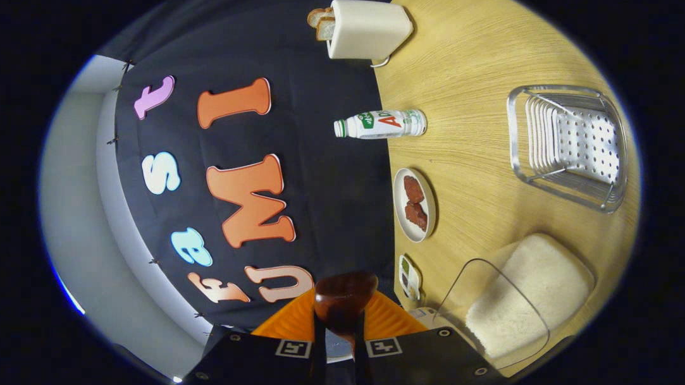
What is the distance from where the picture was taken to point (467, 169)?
300mm

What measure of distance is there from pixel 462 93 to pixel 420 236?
15.48 inches

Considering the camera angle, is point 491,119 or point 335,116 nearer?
point 491,119

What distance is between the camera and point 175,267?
0.774 meters

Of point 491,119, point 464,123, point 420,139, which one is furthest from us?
point 420,139

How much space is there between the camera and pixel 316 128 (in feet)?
2.233

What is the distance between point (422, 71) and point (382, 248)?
0.840 meters

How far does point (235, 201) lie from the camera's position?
2.366ft

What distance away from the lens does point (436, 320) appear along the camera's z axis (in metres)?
0.348

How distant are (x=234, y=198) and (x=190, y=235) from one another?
14.09 inches

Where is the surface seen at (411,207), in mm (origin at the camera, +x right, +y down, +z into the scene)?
(183, 45, 514)

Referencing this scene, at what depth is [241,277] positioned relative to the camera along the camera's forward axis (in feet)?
2.801

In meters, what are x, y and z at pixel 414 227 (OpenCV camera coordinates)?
(0.204, 0.111, 0.541)

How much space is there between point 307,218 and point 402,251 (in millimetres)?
406

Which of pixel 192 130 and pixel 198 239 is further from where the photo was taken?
pixel 198 239

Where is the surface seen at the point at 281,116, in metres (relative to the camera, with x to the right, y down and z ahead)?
(-0.213, -0.306, 0.645)

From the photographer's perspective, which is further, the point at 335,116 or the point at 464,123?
the point at 335,116

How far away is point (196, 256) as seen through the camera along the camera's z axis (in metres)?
0.775

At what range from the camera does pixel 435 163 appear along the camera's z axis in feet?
1.323

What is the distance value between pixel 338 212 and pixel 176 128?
807mm

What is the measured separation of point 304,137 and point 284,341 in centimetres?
69.9

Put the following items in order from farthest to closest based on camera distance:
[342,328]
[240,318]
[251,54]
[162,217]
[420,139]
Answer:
[240,318]
[162,217]
[251,54]
[420,139]
[342,328]

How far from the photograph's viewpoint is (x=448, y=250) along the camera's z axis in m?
0.404
